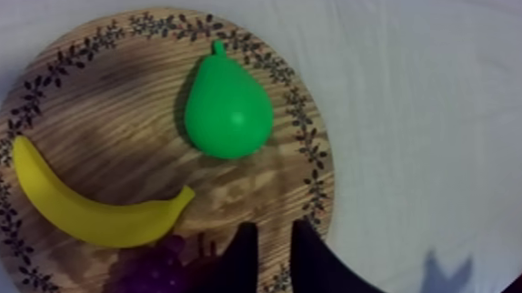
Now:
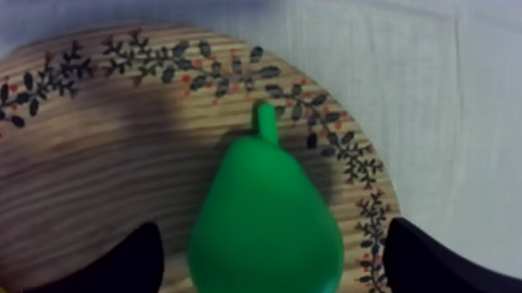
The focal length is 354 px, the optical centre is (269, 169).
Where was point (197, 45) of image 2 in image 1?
[178, 16]
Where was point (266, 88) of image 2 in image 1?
[216, 34]
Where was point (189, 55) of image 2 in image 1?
[175, 22]
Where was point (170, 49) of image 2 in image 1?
[164, 19]
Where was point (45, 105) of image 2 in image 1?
[97, 54]
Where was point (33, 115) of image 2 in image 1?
[90, 60]
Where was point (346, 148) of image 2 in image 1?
[267, 62]
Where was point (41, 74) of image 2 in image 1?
[95, 38]
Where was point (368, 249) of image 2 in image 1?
[299, 127]
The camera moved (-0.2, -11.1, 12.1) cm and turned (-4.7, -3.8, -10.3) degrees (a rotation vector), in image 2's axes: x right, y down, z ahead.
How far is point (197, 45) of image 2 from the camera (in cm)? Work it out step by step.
Same point in image 1: (178, 16)
Lens distortion: too large to triangulate
Depth ≈ 15.6 cm
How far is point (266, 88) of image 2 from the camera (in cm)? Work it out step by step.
Same point in image 1: (216, 34)
Lens distortion: too large to triangulate
Depth ≈ 17.2 cm
